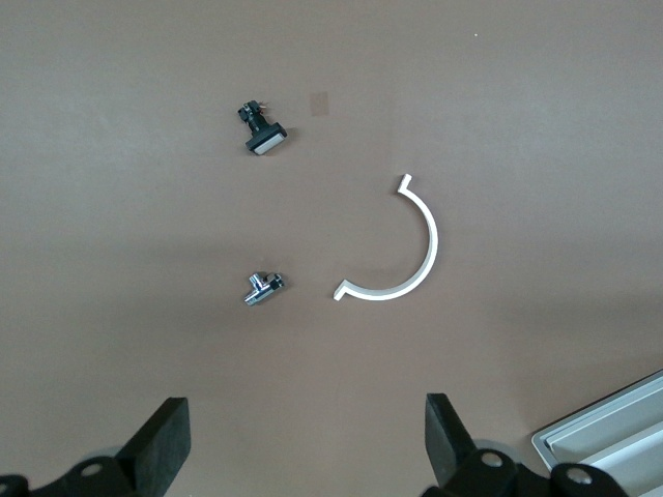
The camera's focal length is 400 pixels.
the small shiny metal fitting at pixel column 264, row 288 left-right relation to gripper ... left
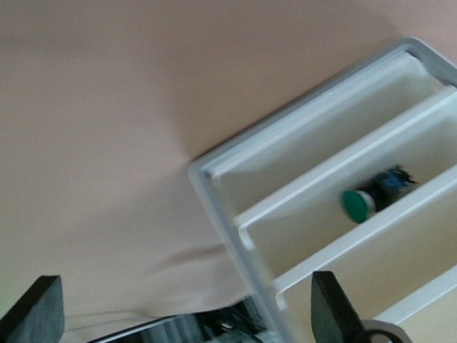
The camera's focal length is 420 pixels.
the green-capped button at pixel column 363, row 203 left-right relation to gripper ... right
